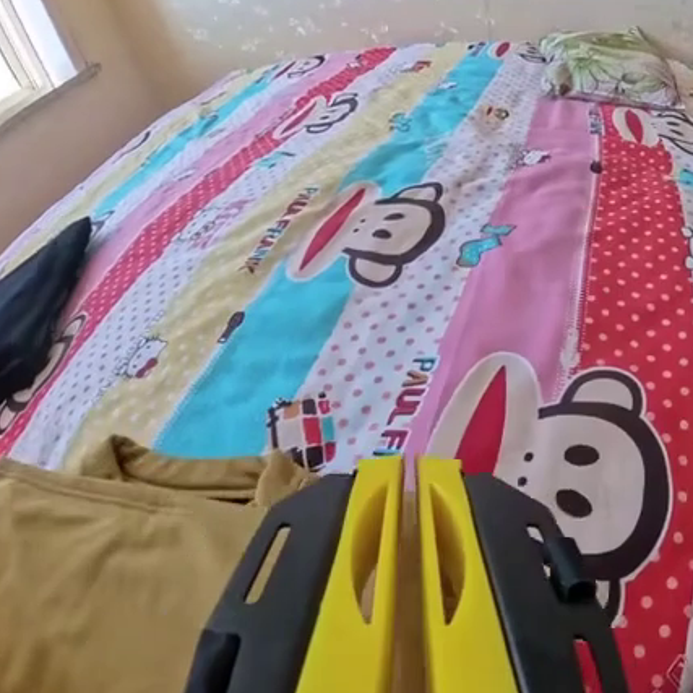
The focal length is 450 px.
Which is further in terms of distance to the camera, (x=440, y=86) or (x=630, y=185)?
(x=440, y=86)

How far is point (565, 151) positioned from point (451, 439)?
549mm

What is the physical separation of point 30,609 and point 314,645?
39.3cm

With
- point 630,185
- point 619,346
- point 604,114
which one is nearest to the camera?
point 619,346

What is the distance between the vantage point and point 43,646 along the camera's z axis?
0.274m

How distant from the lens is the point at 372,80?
3.610 ft

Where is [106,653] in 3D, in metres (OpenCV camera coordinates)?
(-0.191, 0.212, 0.263)

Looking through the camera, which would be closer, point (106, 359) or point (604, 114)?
point (106, 359)

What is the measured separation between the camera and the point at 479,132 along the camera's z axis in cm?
74.1

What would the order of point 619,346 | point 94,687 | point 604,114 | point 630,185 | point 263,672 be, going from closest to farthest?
point 263,672, point 94,687, point 619,346, point 630,185, point 604,114

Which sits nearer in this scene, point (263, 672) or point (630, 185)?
point (263, 672)

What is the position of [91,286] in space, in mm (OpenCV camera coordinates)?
(-432, -122, 732)

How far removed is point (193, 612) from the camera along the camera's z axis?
0.884 ft

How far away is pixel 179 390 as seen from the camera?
1.529 feet

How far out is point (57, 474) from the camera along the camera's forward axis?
381 millimetres

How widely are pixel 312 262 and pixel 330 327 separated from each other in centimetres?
12.1

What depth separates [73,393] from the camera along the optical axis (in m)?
0.523

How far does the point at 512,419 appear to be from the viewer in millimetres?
338

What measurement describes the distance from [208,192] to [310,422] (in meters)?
0.598

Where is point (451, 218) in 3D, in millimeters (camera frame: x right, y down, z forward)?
(127, -165, 564)

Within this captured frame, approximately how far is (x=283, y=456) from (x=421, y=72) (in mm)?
1090

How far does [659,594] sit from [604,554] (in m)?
0.047

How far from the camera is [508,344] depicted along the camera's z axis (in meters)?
0.393
